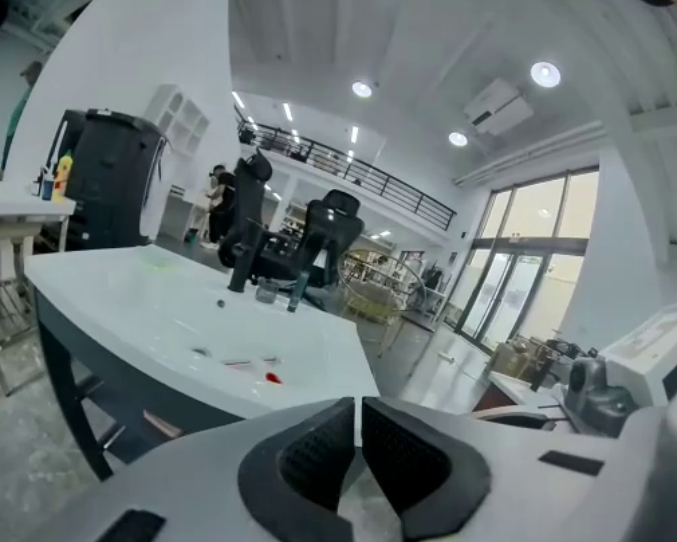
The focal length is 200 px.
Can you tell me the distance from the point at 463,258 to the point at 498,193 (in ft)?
7.787

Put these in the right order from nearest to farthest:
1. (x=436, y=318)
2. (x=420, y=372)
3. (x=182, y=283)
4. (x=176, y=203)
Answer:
(x=182, y=283) < (x=420, y=372) < (x=176, y=203) < (x=436, y=318)

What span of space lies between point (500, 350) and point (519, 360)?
0.333 m

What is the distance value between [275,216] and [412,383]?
5626 mm

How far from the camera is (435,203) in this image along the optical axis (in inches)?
245.61

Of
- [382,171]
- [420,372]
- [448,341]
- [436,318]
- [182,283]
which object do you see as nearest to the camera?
[182,283]

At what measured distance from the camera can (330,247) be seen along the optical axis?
5.822 ft

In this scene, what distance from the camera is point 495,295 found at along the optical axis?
377.5 cm

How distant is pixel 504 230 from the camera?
167.83 inches

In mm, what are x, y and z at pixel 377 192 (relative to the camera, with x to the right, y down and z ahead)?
(1176, -2468, 6148)

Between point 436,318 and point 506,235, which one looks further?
point 436,318

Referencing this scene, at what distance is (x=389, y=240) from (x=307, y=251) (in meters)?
5.607

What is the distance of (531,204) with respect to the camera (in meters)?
3.617

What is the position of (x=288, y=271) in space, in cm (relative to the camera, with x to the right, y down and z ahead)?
(-33.2, 0.1, 135.4)

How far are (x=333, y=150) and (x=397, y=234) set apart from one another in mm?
3392

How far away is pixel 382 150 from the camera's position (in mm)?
6143

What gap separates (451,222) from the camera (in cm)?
633.4

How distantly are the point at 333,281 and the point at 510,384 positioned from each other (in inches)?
58.96

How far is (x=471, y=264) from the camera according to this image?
5068mm

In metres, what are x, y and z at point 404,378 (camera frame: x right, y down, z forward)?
(0.497, 0.820, 1.359)

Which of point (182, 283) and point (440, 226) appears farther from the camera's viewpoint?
point (440, 226)

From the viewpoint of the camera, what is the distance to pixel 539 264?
2.953 m

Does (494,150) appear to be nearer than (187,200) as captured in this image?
No
